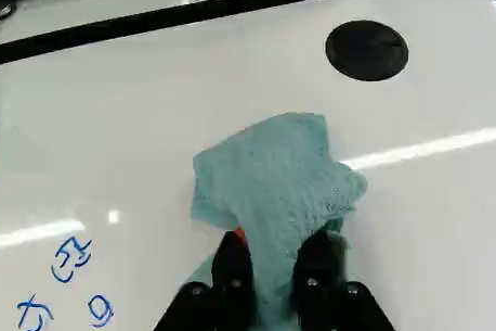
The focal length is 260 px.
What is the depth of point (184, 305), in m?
0.115
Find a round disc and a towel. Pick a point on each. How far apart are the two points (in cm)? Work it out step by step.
Round disc: pixel (366, 51), depth ≈ 28.5 cm
Towel: pixel (278, 176), depth ≈ 14.8 cm
Difference in the image plane ≈ 17.2 cm
Depth difference = 28.5 - 14.8 = 13.7 cm
Straight-line distance = √(difference in the image plane² + depth difference²) = √(17.2² + 13.7²) = 22.0 cm
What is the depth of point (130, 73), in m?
0.280
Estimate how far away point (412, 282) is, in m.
0.199
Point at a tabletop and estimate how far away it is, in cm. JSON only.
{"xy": [468, 268], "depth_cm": 20.2}
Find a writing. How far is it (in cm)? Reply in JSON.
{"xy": [34, 318], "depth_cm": 19.3}
